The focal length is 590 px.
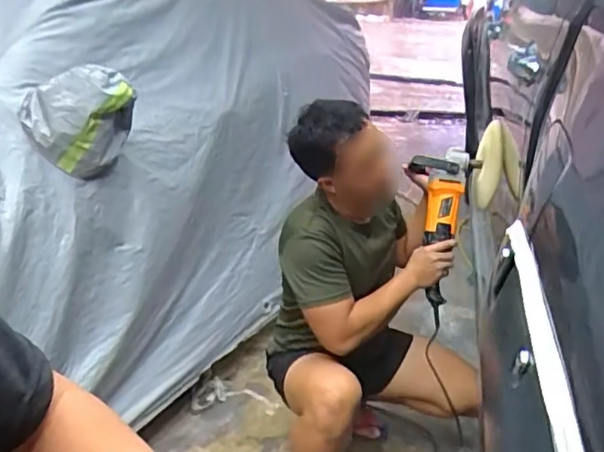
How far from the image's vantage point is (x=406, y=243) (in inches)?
64.32

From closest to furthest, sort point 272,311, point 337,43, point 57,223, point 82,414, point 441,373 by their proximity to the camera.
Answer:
point 82,414 → point 57,223 → point 441,373 → point 272,311 → point 337,43

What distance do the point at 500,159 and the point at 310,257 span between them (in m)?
0.54

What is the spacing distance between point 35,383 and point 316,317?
1.03 metres

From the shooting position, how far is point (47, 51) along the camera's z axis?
4.985ft

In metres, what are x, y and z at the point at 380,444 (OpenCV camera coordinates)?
(0.227, 0.634, 1.719)

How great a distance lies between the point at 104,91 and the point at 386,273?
32.53 inches

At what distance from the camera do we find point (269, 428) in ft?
6.05

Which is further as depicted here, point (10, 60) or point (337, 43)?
point (337, 43)

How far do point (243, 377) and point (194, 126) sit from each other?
838 mm

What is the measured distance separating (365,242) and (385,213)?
93 mm

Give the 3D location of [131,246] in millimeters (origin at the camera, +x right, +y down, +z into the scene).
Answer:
(-449, 53, 1559)

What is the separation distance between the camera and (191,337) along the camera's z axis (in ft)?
5.99

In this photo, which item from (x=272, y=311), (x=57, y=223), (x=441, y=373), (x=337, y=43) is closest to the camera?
(x=57, y=223)

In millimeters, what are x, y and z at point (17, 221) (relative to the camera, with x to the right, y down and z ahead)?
(-636, -11, 1326)

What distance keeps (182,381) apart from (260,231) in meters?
0.59

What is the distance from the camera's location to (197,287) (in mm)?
1848

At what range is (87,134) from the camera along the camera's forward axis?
1370 mm

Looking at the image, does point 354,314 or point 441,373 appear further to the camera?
point 441,373

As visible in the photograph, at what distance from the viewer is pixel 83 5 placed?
158.7cm

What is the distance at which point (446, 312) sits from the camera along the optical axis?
89.56 inches

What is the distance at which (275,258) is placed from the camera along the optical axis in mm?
2154

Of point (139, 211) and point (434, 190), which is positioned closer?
point (434, 190)
